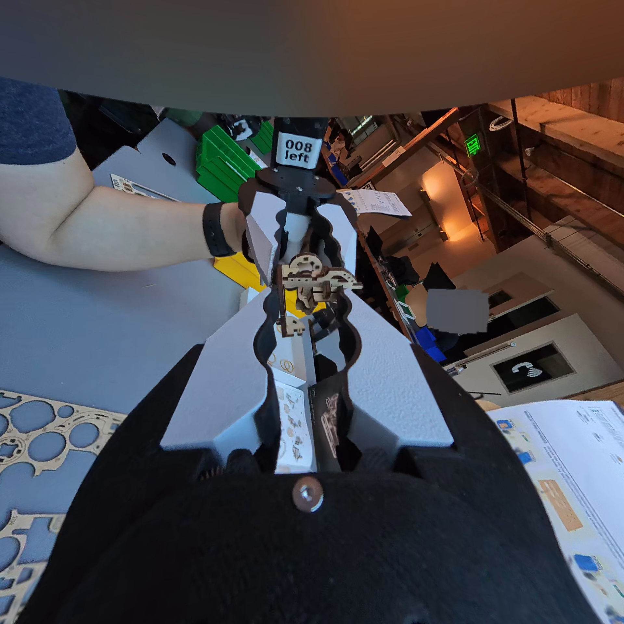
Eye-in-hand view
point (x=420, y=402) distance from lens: 7 cm
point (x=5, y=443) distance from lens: 23 cm
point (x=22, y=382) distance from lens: 25 cm
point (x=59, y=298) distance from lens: 32 cm
